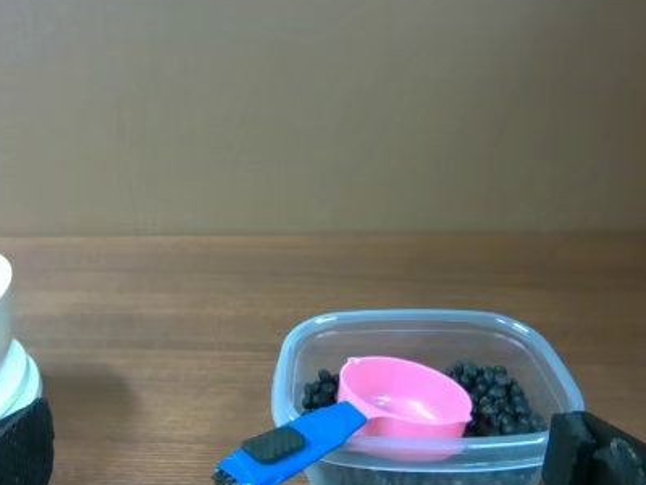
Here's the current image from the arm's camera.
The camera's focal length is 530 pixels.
how far away is pixel (113,92) from pixel (310,228)
In inches, please. No need to be exact. Reply in plain English.
The straight-line distance between pixel (310,228) and pixel (113,92) is 11 inches.
Estimate, in the real 3D scene, the distance from pixel (419,246) to pixel (67,277). In inches, please. No need to be exact. Reply in plain English.
The segment joining pixel (419,246) and pixel (67,277) has a length of 15 inches.
What's the distance to pixel (419,246) from the camera position, in inches? No need to be exact. Reply in plain English.
The distance from the camera to pixel (419,246) is 24 inches.
Distance of pixel (310,228) from camera < 38 inches? Write 1 for yes and 0 for no.
1
What's the as-the-crow-flies distance from pixel (543,443) to pixel (89,438), in inches? No need to be exact. Reply in plain English.
The distance separating pixel (543,443) and pixel (89,438) is roughly 11 inches.
